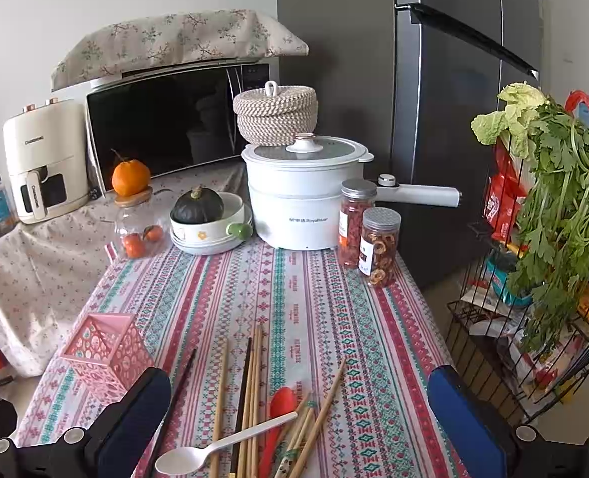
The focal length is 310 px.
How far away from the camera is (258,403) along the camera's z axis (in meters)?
0.299

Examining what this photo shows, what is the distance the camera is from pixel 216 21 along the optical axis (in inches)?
21.93

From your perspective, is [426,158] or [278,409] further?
[426,158]

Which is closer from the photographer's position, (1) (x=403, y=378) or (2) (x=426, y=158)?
(1) (x=403, y=378)

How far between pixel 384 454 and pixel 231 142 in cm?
72.1

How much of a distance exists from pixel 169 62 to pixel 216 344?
1.915ft

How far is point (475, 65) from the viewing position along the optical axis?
0.607m

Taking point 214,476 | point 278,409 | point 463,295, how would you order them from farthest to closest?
point 463,295 > point 278,409 > point 214,476

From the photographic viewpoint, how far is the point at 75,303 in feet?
2.206

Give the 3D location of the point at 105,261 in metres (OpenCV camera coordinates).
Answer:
(-0.497, 0.044, 0.703)

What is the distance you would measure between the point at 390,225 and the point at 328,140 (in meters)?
0.277

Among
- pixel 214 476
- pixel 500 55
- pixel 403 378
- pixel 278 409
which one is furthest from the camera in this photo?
pixel 500 55

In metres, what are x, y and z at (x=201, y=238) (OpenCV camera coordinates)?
(-0.166, -0.003, 0.541)

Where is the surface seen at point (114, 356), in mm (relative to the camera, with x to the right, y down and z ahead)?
(-180, 110, 252)

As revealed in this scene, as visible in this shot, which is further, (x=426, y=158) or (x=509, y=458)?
(x=426, y=158)

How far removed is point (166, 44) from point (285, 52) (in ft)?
0.901

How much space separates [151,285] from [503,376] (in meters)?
0.638

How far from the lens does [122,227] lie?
0.555m

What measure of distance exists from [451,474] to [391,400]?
11.4 centimetres

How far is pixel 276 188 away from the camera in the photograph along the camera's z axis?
1.665 ft

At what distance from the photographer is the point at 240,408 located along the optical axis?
0.296 metres

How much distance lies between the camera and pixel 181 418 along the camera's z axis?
0.287m

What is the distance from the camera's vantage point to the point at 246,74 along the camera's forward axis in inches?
26.27
